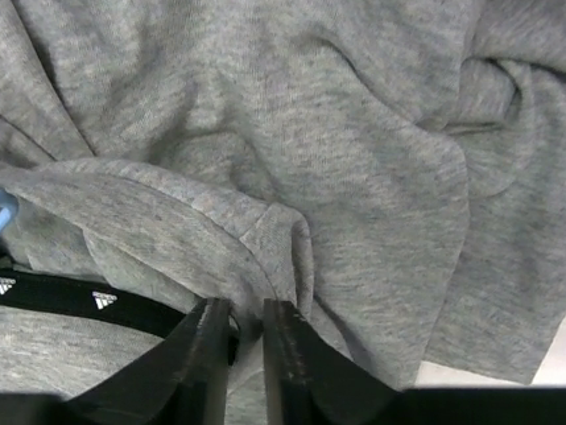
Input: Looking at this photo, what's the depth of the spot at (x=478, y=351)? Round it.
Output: The picture puts the spot at (x=478, y=351) at a depth of 20cm.
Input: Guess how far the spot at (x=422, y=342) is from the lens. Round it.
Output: The z-distance from the camera to the spot at (x=422, y=342) is 19cm.
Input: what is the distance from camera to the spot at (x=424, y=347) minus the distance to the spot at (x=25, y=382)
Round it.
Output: Seen from the camera, the spot at (x=424, y=347) lies further off than the spot at (x=25, y=382) by about 3cm.
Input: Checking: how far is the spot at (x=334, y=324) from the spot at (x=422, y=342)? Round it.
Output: Taking depth into account, the spot at (x=334, y=324) and the spot at (x=422, y=342) are 3cm apart.
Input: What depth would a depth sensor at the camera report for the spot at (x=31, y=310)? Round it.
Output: The range from the camera to the spot at (x=31, y=310) is 15cm.
